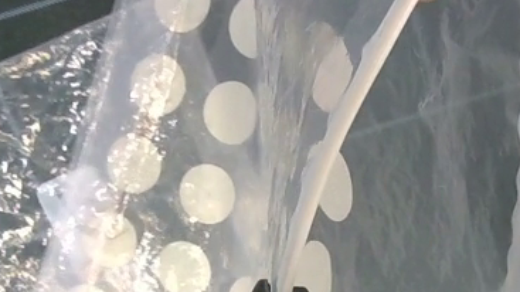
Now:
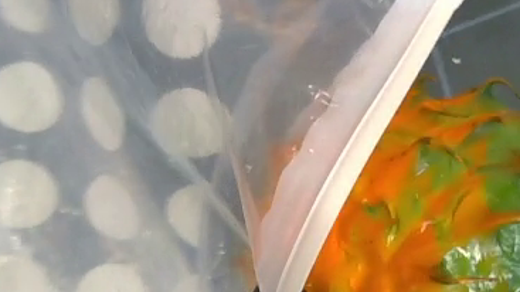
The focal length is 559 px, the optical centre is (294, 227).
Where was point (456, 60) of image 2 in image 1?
out of view
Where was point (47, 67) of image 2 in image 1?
[179, 63]
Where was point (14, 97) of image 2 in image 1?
[143, 92]
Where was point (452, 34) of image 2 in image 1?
out of view
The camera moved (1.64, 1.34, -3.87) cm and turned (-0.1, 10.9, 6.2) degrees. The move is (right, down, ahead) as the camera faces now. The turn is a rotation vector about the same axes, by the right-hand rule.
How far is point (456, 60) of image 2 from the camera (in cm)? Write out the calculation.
Same point in image 1: out of view, so can't triangulate
Estimated depth ≈ 36.7 cm
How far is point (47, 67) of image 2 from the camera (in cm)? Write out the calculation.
Same point in image 1: (179, 63)
Lens distortion: small
Without the rotation = (179, 63) rotated by (0.1, -10.9, -6.2) degrees = (43, 72)
Parallax in y = 72 - 67 = 5 px, too small to triangulate
Estimated depth ≈ 29.6 cm
